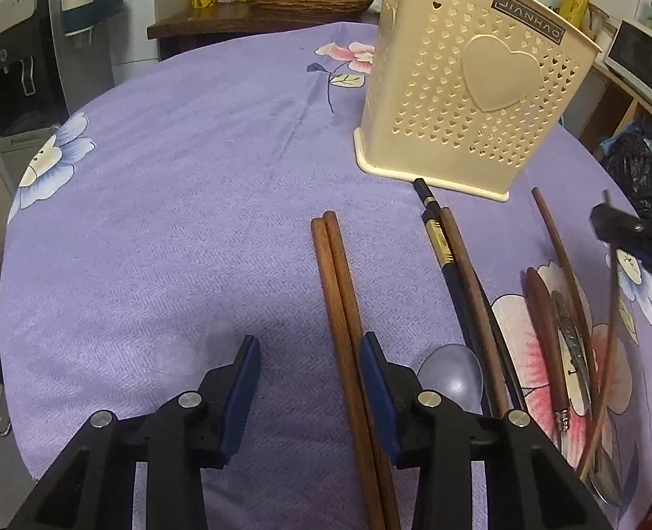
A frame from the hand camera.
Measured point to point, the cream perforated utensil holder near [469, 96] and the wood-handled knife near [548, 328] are 5.7 in apart.
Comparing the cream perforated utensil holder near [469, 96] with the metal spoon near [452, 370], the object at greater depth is the cream perforated utensil holder.
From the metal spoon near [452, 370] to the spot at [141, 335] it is 5.4 in.
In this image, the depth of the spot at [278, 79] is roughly 10.9 in.
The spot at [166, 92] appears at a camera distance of 9.5 in.
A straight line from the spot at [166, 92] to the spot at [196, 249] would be 8.2 in long.
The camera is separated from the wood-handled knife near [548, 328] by 5.8 in.
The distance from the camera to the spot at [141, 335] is 4.6 in.
